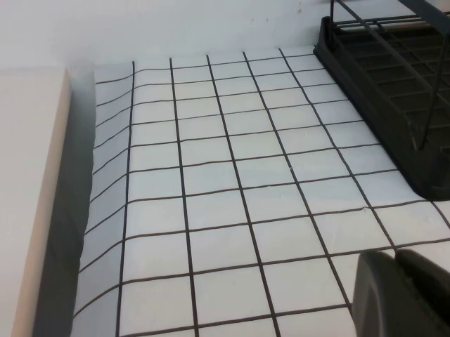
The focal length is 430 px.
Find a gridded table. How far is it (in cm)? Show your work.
Location: (225, 182)
Edge pixels: (91, 192), (411, 190)
Span in the image = √((411 − 91)² + (192 − 190)²) = 320 px
Physical span ≈ 29.9 cm
Distance from the camera = focal length × physical span ÷ span in the image = 430 × 29.9 ÷ 320 = 40.2 cm
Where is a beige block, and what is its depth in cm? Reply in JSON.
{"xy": [28, 197], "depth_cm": 39.7}
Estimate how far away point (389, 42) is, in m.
0.591
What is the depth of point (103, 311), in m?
0.306
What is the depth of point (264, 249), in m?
0.345
